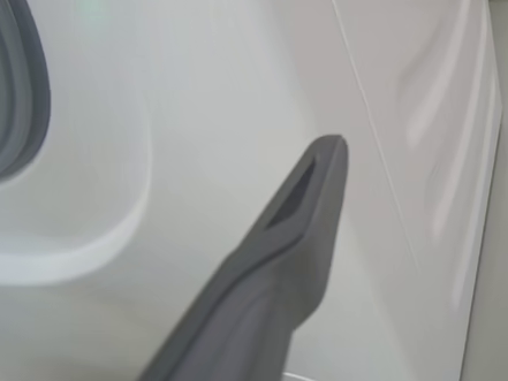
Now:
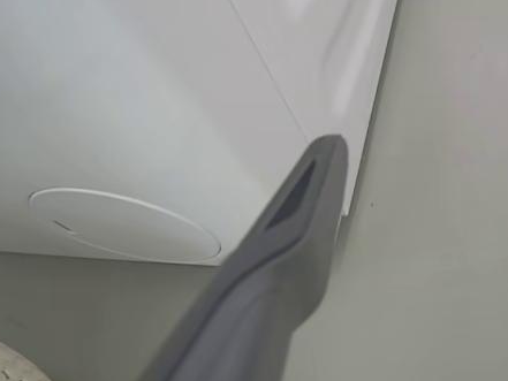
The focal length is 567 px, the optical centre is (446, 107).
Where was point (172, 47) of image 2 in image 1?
[384, 284]
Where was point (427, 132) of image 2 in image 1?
out of view
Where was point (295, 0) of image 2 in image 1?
[436, 225]
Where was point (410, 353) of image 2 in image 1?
out of view
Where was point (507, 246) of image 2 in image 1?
out of view
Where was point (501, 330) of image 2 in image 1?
out of view
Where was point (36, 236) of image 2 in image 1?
out of view
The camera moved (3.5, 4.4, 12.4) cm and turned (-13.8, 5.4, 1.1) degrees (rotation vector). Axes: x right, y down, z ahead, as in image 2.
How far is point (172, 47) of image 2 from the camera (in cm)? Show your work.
Same point in image 1: (384, 284)
Lens distortion: small
Without the rotation = (384, 284) rotated by (13.8, -5.4, -1.1) degrees = (335, 145)
Disparity in x = 335 - 172 = 163 px
Pixels from centre = 335 - 446 = -111 px
Depth = (focal length * move right - pixels from centre * move ahead) / disparity = (567 * 3.5 - (-111) * 12.4) / 163 = (1984.5 - (-1376.4)) / 163 = 3360.9 / 163 = 20.6 cm
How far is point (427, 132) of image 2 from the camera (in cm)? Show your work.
Same point in image 1: out of view, so can't triangulate
Depth by eye ≈ 45.2 cm
